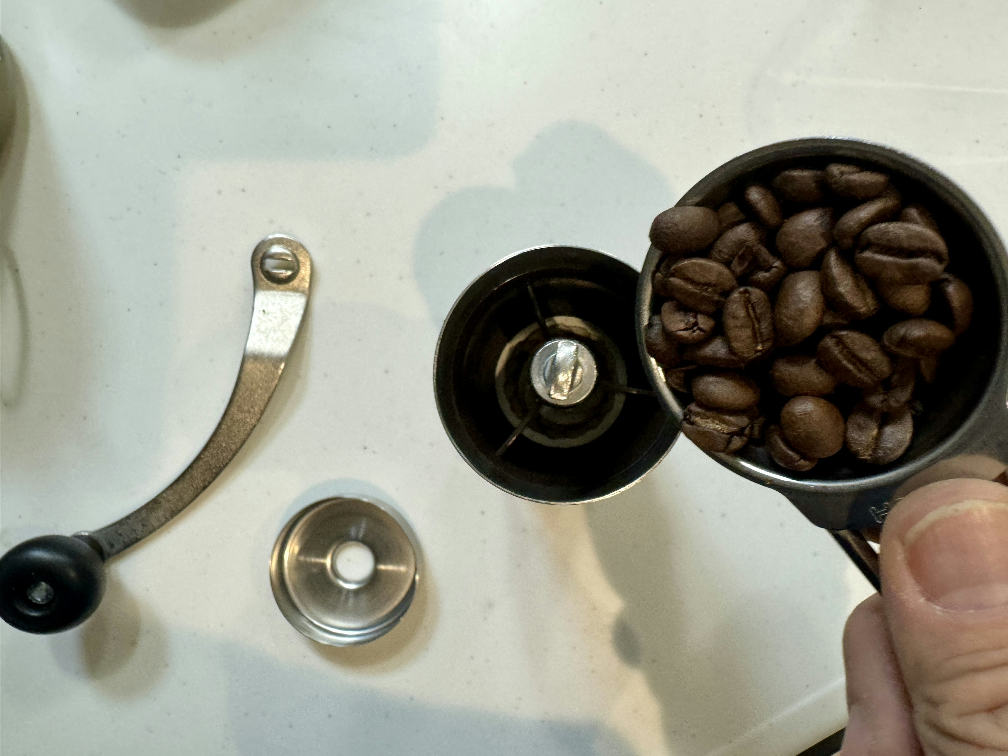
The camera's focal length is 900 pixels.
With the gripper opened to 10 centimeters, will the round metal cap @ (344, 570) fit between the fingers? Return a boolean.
True
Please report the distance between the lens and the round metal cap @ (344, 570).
28.2 centimeters.
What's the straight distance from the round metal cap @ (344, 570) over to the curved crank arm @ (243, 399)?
6.2 centimeters.
